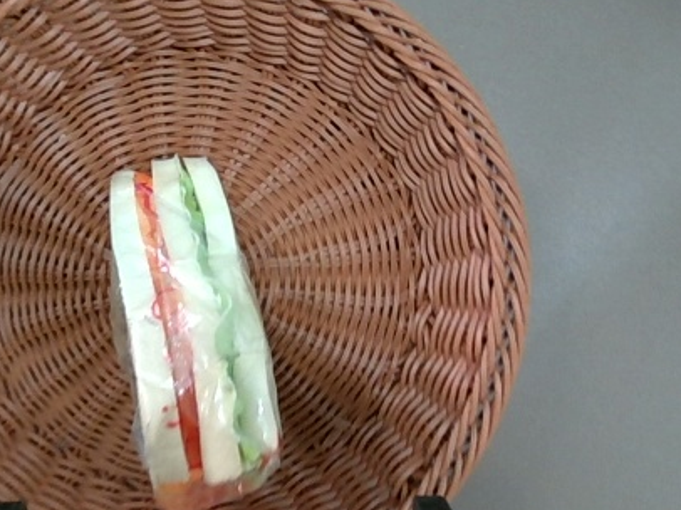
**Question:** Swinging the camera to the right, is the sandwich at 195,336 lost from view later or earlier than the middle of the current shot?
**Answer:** earlier

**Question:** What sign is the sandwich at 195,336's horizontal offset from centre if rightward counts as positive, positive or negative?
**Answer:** negative

